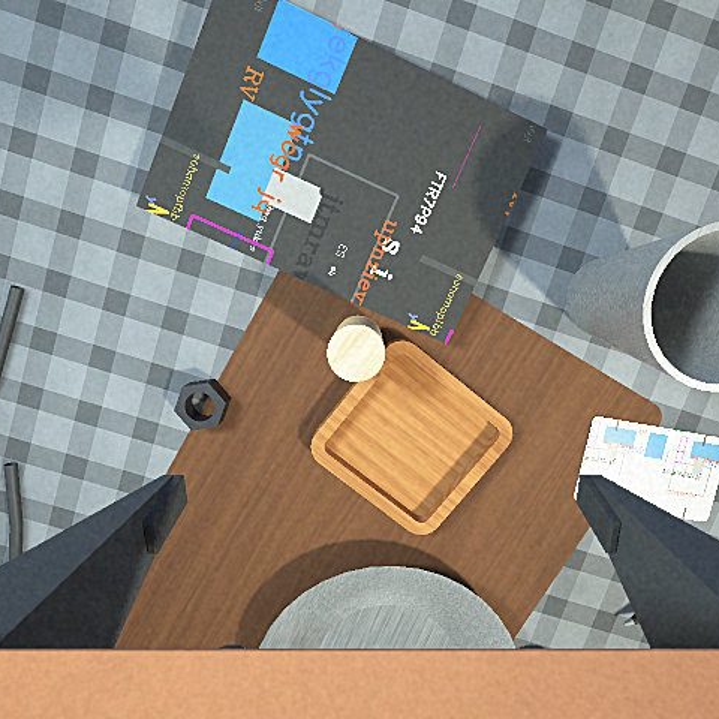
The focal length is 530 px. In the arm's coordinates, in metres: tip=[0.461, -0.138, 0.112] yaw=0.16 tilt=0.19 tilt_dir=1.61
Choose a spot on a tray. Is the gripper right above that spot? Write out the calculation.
Tray: at (411, 438)
Where the gripper would land: (374, 368)
Offset right in the image ≈ 0.021 m
Offset up in the image ≈ -0.044 m
Image right, in the arm's axes = (cos(yaw), sin(yaw)) = (cos(0.16), sin(0.16)) = (0.987, 0.159)
Image up, in the arm's axes = (-sin(yaw), cos(yaw)) = (-0.159, 0.987)
Move = offset right × image right + offset up × image up = 0.021 × (0.987, 0.159) + (-0.044) × (-0.159, 0.987) = (0.028, -0.040) m
Goal = tip + move = (0.461, -0.138) + (0.028, -0.040) = (0.489, -0.178) m
Distance to move = √(0.028² + (-0.040)²) = 0.049 m
Lined up (within 0.02 m)? 0.049 ≥ 0.02, so no
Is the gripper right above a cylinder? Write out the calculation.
Cylinder: at (357, 349)
Where the gripper would land: (374, 368)
Offset right in the image ≈ -0.008 m
Offset up in the image ≈ 0.017 m
Image right, in the arm's axes = (cos(yaw), sin(yaw)) = (cos(0.16), sin(0.16)) = (0.987, 0.159)
Image up, in the arm's axes = (-sin(yaw), cos(yaw)) = (-0.159, 0.987)
Move = offset right × image right + offset up × image up = -0.008 × (0.987, 0.159) + 0.017 × (-0.159, 0.987) = (-0.011, 0.016) m
Goal = tip + move = (0.461, -0.138) + (-0.011, 0.016) = (0.450, -0.122) m
Distance to move = √((-0.011)² + 0.016²) = 0.019 m
Lined up (within 0.02 m)? 0.019 < 0.02, so yes
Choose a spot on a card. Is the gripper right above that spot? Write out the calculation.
Card: at (658, 465)
Where the gripper would land: (374, 368)
Offset right in the image ≈ 0.173 m
Offset up in the image ≈ -0.063 m
Image right, in the arm's axes = (cos(yaw), sin(yaw)) = (cos(0.16), sin(0.16)) = (0.987, 0.159)
Image up, in the arm's axes = (-sin(yaw), cos(yaw)) = (-0.159, 0.987)
Move = offset right × image right + offset up × image up = 0.173 × (0.987, 0.159) + (-0.063) × (-0.159, 0.987) = (0.181, -0.035) m
Goal = tip + move = (0.461, -0.138) + (0.181, -0.035) = (0.642, -0.173) m
Distance to move = √(0.181² + (-0.035)²) = 0.184 m
Lined up (within 0.02 m)? 0.184 ≥ 0.02, so no
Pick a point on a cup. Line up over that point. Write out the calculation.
Cup: at (700, 303)
Where the gripper would land: (374, 368)
Offset right in the image ≈ 0.159 m
Offset up in the image ≈ 0.037 m
Image right, in the arm's axes = (cos(yaw), sin(yaw)) = (cos(0.16), sin(0.16)) = (0.987, 0.159)
Image up, in the arm's axes = (-sin(yaw), cos(yaw)) = (-0.159, 0.987)
Move = offset right × image right + offset up × image up = 0.159 × (0.987, 0.159) + 0.037 × (-0.159, 0.987) = (0.151, 0.062) m
Goal = tip + move = (0.461, -0.138) + (0.151, 0.062) = (0.612, -0.076) m
Distance to move = √(0.151² + 0.062²) = 0.163 m
Lined up before moving (within 0.02 m)? 0.163 ≥ 0.02, so no
